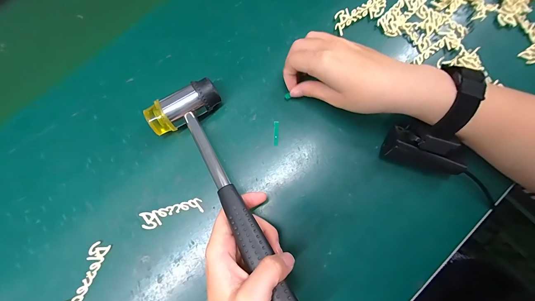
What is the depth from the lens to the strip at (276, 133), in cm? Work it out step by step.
Opposite edges: (276, 121), (276, 145)
Real size across the view ~ 2.8 cm
Apparent size = 145 - 121 = 24 px
Focal length ~ 250 px
Distance from the camera = focal length * real size / apparent size = 250 * 2.8 / 24 = 29.2 cm
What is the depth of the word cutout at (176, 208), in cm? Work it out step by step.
Opposite edges: (141, 226), (203, 209)
Real size across the view ~ 6.8 cm
Apparent size = sqrt((203 - 141)**2 + (226 - 209)**2) = 64 px
Distance from the camera = focal length * real size / apparent size = 250 * 6.8 / 64 = 26.6 cm
